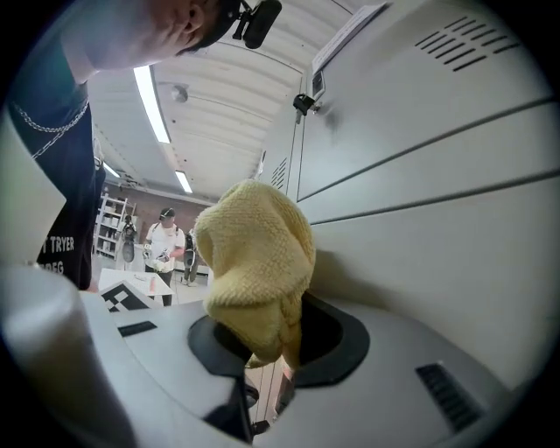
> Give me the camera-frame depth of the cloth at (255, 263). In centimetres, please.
approximately 6.7 cm
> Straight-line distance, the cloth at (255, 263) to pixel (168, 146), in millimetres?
approximately 3167 mm
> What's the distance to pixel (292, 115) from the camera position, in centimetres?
approximately 25.2 cm
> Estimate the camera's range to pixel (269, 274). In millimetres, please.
approximately 67 mm
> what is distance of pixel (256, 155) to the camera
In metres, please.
approximately 2.237 m
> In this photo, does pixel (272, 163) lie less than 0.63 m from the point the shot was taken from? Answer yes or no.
yes
